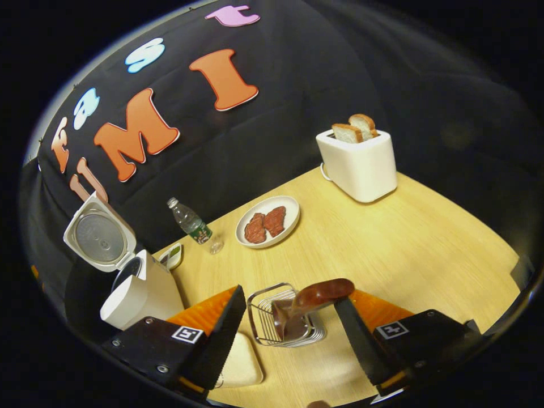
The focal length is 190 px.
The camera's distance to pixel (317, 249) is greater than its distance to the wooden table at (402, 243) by 10.0 centimeters.
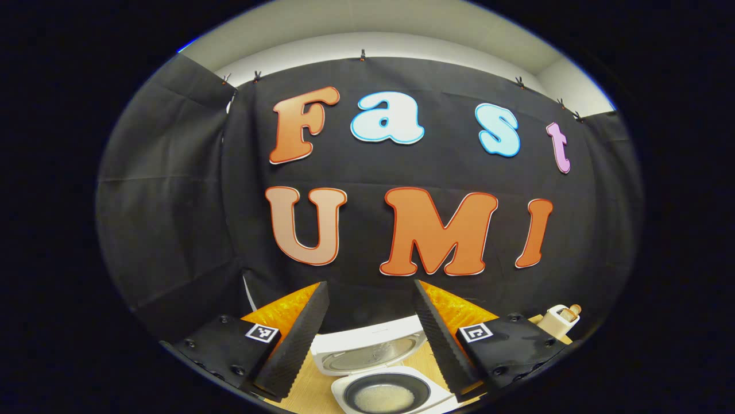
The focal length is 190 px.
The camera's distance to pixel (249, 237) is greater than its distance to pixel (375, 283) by 9.9 centimeters.
